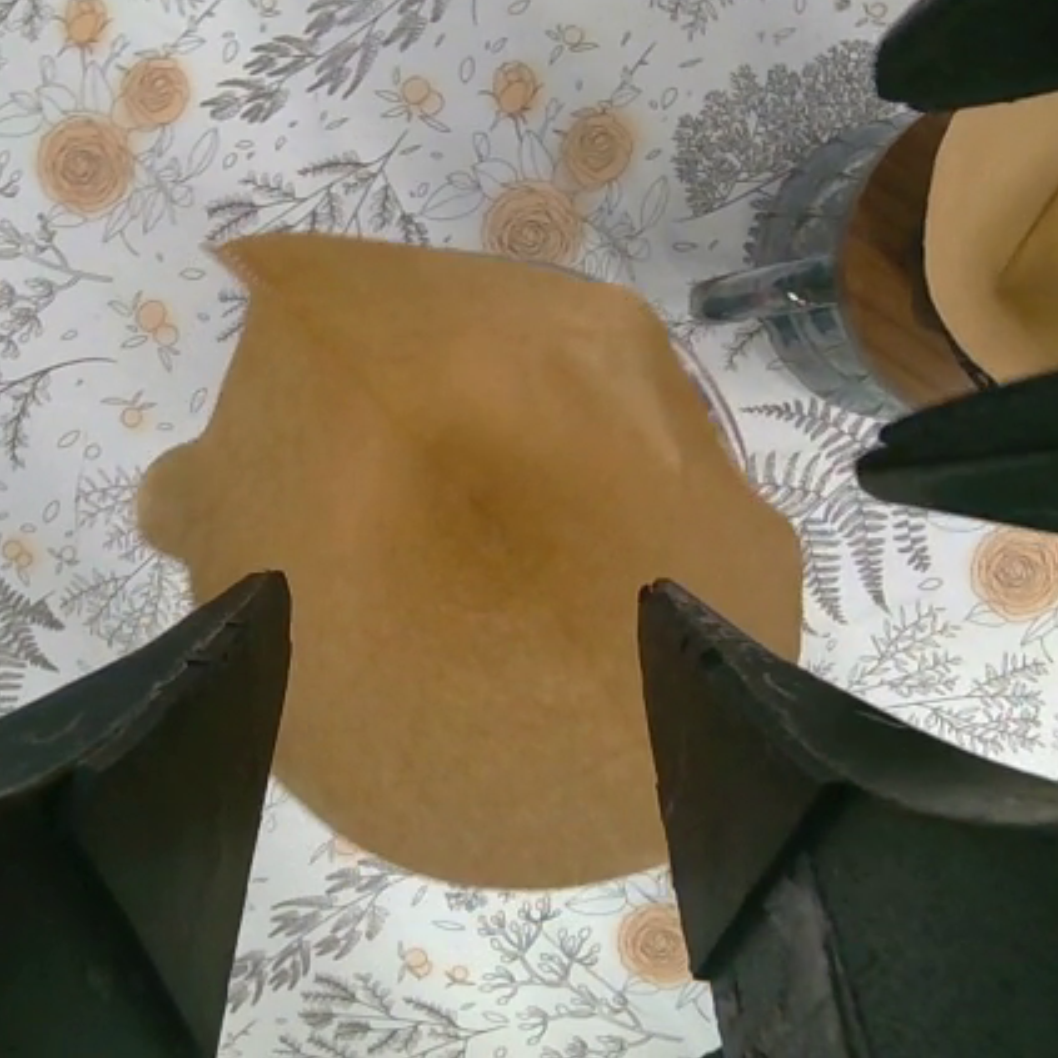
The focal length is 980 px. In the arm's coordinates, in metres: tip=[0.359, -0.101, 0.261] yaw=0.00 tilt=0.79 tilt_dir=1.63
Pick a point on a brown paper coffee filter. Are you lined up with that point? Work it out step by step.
Brown paper coffee filter: at (458, 498)
Spot straight below the gripper: (475, 543)
Offset right in the picture ≈ -0.003 m
Offset up in the picture ≈ 0.010 m
Picture right, in the arm's axes = (cos(yaw), sin(yaw)) = (cos(0.00), sin(0.00)) = (1.000, 0.000)
Picture up, in the arm's axes = (-sin(yaw), cos(yaw)) = (0.000, 1.000)
Move = offset right × picture right + offset up × picture up = -0.003 × (1.000, 0.000) + 0.010 × (0.000, 1.000) = (-0.003, 0.010) m
New position = tip + move = (0.359, -0.101) + (-0.003, 0.010) = (0.356, -0.091) m
Length of the move = √((-0.003)² + 0.010²) = 0.010 m
Lined up (within 0.02 m)? 0.010 < 0.02, so yes
